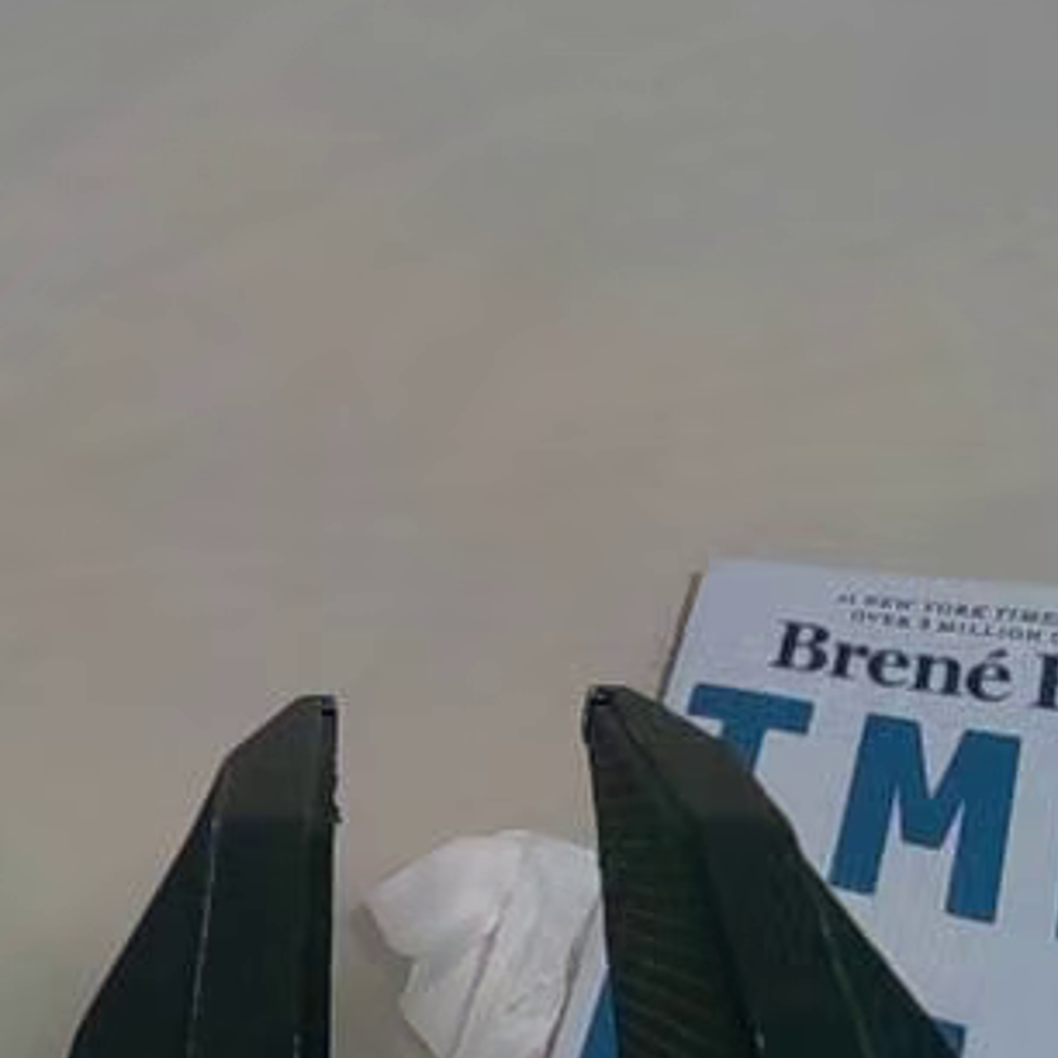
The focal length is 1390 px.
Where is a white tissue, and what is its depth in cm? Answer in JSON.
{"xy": [485, 914], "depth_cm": 25.9}
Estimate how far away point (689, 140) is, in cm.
39.4
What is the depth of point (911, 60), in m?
0.40
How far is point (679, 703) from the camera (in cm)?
29.1
